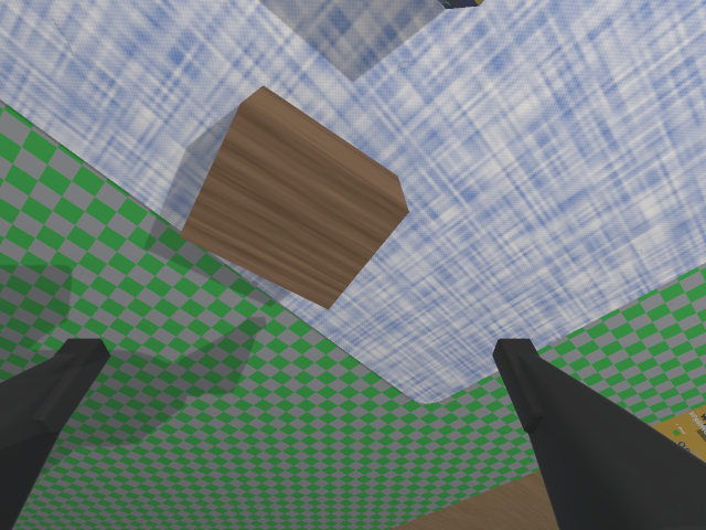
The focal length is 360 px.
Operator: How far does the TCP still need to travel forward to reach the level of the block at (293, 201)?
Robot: about 0.067 m
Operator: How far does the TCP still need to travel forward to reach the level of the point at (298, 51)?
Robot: about 0.109 m
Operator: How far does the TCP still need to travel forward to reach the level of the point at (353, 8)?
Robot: about 0.109 m
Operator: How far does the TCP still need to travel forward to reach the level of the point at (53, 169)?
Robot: about 0.112 m
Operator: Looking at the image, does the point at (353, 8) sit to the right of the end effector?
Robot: yes
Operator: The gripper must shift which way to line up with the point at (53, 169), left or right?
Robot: left
